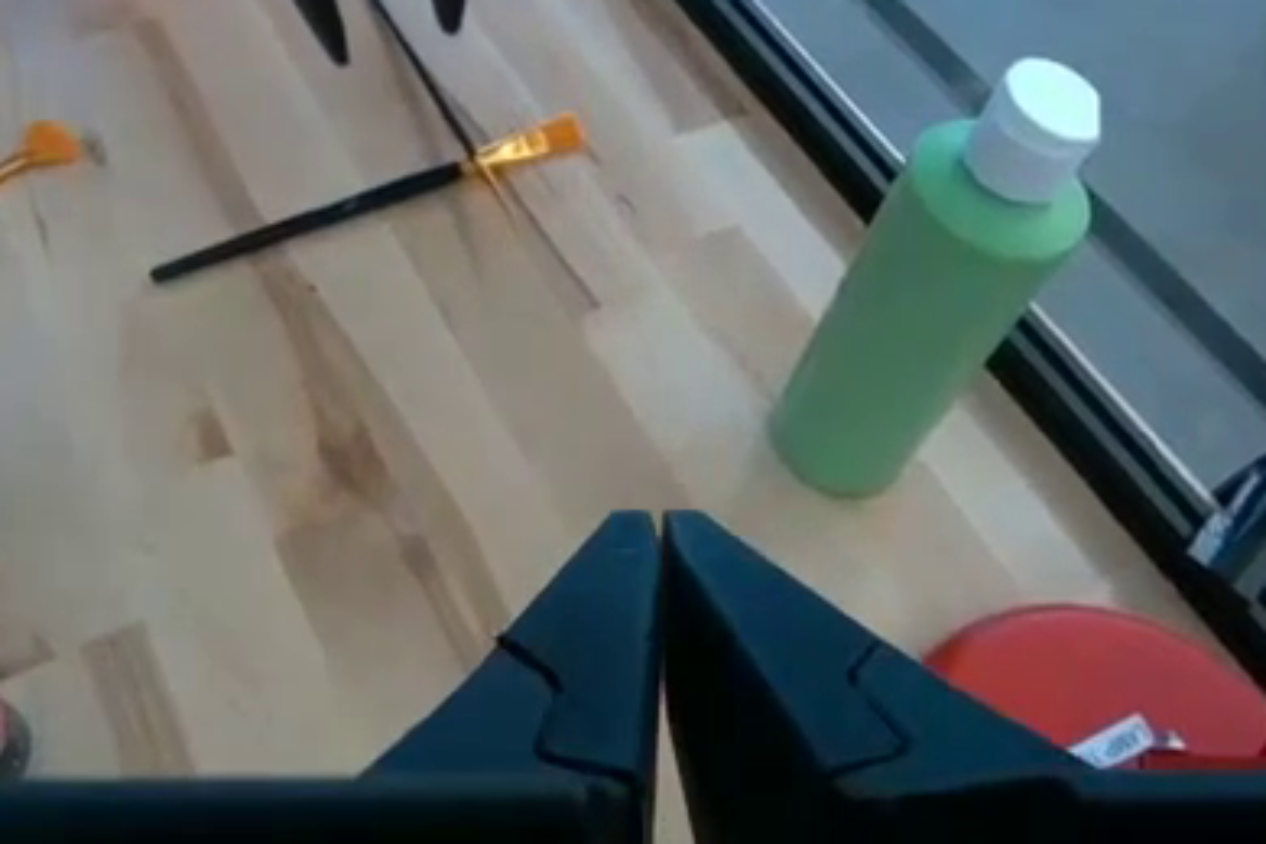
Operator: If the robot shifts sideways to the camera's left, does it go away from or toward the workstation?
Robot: toward
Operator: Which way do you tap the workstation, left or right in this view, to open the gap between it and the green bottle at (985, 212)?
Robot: left
